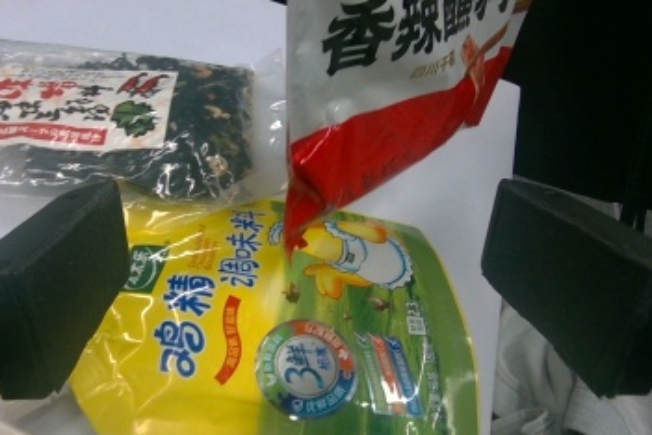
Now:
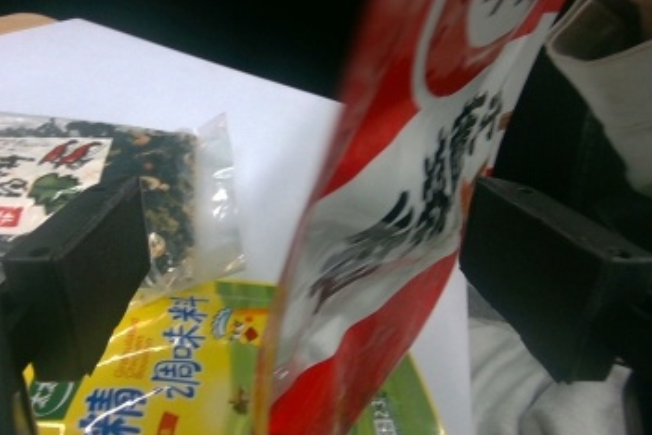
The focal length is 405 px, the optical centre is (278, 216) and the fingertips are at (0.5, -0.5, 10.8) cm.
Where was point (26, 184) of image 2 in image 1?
[109, 110]
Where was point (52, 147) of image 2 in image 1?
[127, 79]
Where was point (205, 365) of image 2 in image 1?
[262, 264]
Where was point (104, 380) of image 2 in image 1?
[180, 269]
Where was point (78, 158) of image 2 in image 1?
[150, 89]
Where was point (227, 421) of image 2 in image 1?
[280, 306]
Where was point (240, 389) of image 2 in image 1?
[292, 284]
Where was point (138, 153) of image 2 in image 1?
[201, 85]
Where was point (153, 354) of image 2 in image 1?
[219, 252]
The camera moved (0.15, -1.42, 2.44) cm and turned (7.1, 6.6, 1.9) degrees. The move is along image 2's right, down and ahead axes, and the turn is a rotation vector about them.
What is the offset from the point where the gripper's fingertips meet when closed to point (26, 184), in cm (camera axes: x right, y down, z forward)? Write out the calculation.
In image 1: (109, 110)
Lens distortion: small
With the camera's turn undone = (109, 110) rotated by (-7.1, -6.6, -1.9) degrees = (53, 164)
Disparity in x = 53 - 26 = 27 px
Pixels from centre = 53 - 278 = -225 px
Depth = (focal length * move right - pixels from centre * move ahead) / disparity = (405 * 0.15 - (-225) * 2.44) / 27 = (60.75 - (-549)) / 27 = 609.75 / 27 = 22.6 cm
Right of the camera = (x - centre x) * depth / focal length = (26 - 278) * 22.6 / 405 = -14.1 cm
Down from the camera = (y - centre y) * depth / focal length = (184 - 216) * 22.6 / 405 = -1.8 cm
Offset = (right, down, depth) - fingertips = (-14.1, -1.8, 22.6) - (0.5, -0.5, 10.8) = (-14.6, -1.3, 11.8) cm
Between the fingers? no
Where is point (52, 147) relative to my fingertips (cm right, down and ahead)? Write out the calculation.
In image 1: (127, 79)
Lens distortion: small
With the camera's turn undone = (127, 79) rotated by (-7.1, -6.6, -1.9) degrees = (74, 133)
Disparity in x = 74 - 52 = 22 px
Pixels from centre = 74 - 278 = -204 px
Depth = (focal length * move right - pixels from centre * move ahead) / disparity = (405 * 0.15 - (-204) * 2.44) / 22 = (60.75 - (-497.76)) / 22 = 558.51 / 22 = 25.4 cm
Right of the camera = (x - centre x) * depth / focal length = (52 - 278) * 25.4 / 405 = -14.2 cm
Down from the camera = (y - centre y) * depth / focal length = (147 - 216) * 25.4 / 405 = -4.3 cm
Offset = (right, down, depth) - fingertips = (-14.2, -4.3, 25.4) - (0.5, -0.5, 10.8) = (-14.7, -3.8, 14.6) cm
Between the fingers? no
